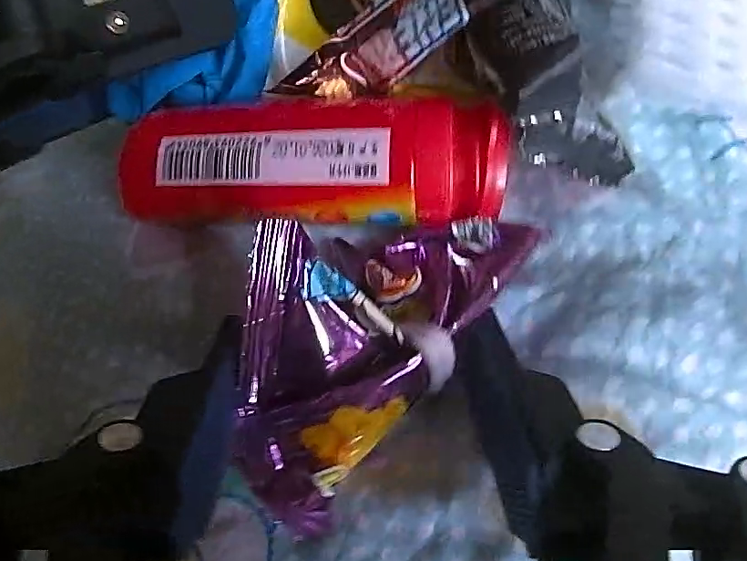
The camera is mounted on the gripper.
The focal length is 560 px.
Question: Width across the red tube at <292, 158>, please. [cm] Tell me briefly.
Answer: Around 2.6 cm, I'd say.

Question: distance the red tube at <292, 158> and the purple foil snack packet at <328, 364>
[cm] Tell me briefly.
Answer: Best guess: 4.4 cm.

